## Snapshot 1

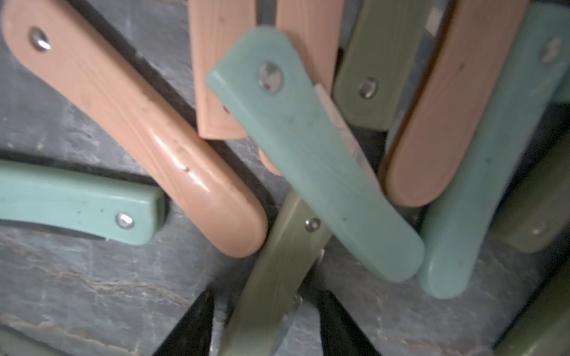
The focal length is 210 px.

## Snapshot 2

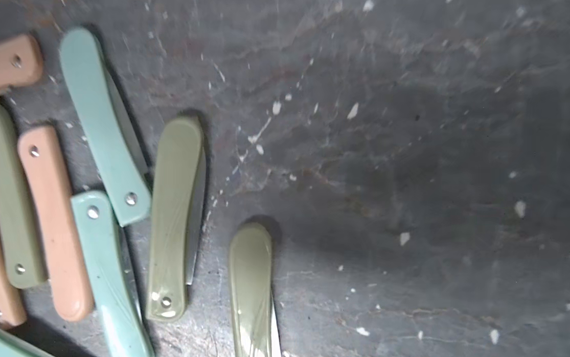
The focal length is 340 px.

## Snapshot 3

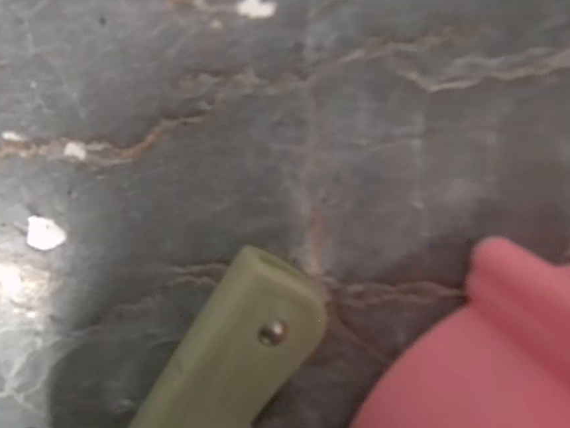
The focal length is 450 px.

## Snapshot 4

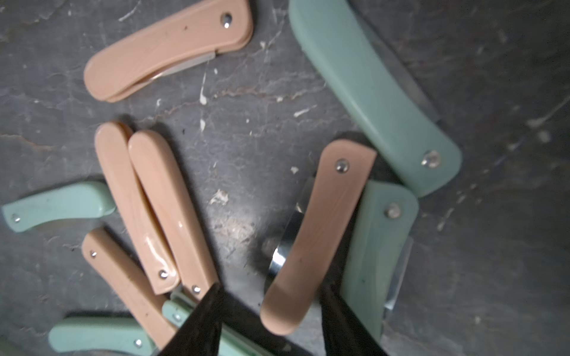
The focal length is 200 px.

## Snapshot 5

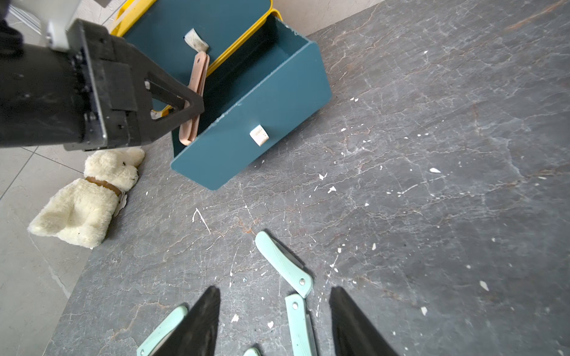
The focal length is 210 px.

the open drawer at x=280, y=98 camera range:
231 mm
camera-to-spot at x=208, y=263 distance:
315 mm
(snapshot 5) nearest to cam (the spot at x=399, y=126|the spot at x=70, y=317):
the spot at x=399, y=126
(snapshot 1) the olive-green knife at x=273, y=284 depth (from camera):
80 mm
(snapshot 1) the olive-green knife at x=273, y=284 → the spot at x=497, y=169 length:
89 mm
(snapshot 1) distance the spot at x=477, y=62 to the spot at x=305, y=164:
61 mm
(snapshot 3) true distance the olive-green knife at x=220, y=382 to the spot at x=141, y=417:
19 mm
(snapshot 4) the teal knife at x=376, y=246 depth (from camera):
88 mm
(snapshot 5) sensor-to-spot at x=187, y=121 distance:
208 mm
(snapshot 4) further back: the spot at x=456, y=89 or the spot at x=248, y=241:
the spot at x=248, y=241
